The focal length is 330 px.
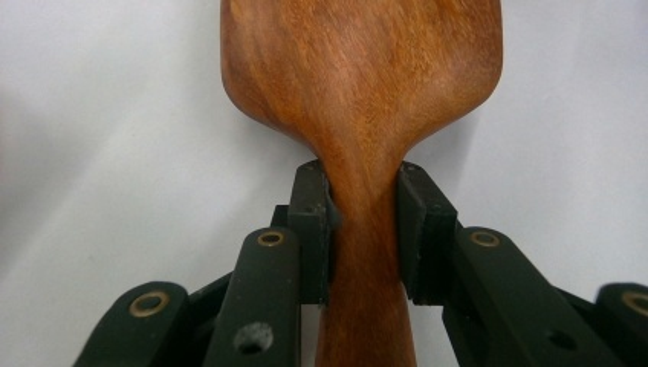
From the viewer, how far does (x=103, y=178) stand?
11.4cm

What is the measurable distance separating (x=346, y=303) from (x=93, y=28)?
0.473ft

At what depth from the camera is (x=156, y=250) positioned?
4.22 inches

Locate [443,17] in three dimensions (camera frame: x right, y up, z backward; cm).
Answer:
(3.3, 4.6, -9.1)

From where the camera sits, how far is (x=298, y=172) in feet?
0.315

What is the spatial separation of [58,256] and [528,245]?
156 mm

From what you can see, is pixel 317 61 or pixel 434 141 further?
pixel 434 141

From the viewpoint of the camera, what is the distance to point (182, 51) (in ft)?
0.431

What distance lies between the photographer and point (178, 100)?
125 millimetres

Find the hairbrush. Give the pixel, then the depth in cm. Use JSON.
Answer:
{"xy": [359, 75], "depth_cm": 8.9}

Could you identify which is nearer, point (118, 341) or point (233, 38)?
point (118, 341)

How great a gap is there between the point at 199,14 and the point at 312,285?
0.122m

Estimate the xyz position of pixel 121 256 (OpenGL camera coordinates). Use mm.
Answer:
(-65, -23, -106)

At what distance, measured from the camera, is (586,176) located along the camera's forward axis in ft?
0.407

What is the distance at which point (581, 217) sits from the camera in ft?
0.390

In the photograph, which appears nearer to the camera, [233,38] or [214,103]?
[233,38]

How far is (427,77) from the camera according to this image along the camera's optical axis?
92mm

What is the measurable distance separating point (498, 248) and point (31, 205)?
0.140 metres
